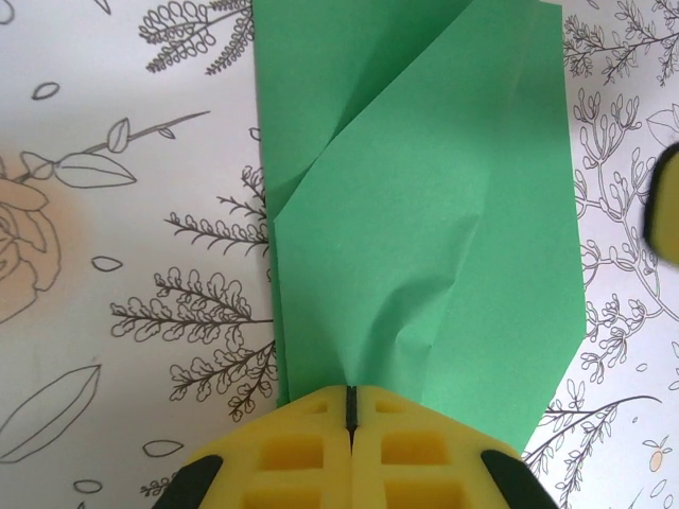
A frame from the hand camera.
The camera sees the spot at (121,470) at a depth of 3.0 in.
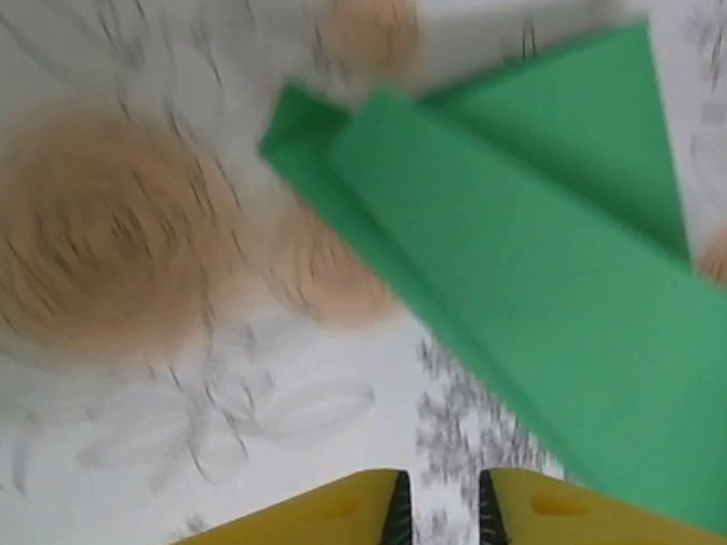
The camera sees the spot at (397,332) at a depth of 5.6 in.
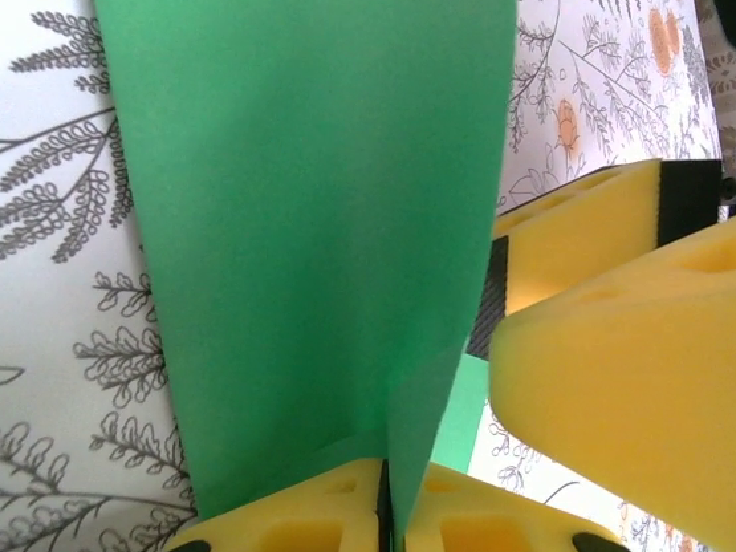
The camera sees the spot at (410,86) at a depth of 4.0 in.
